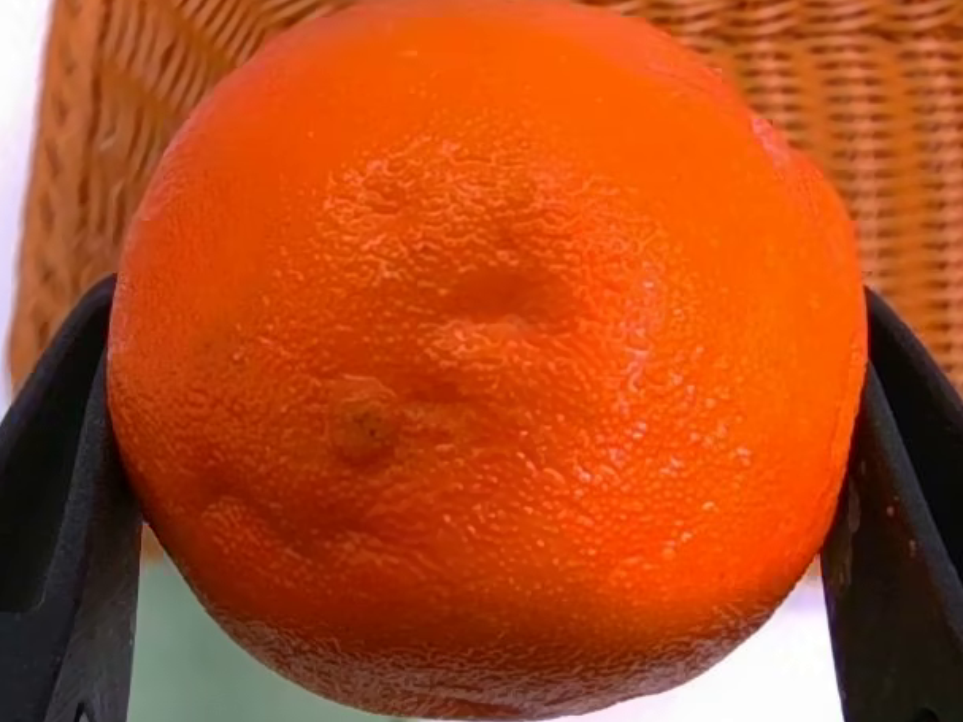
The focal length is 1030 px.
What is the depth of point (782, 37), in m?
0.302
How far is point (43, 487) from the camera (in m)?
0.093
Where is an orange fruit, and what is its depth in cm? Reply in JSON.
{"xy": [489, 345], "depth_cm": 7.7}
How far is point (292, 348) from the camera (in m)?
0.080
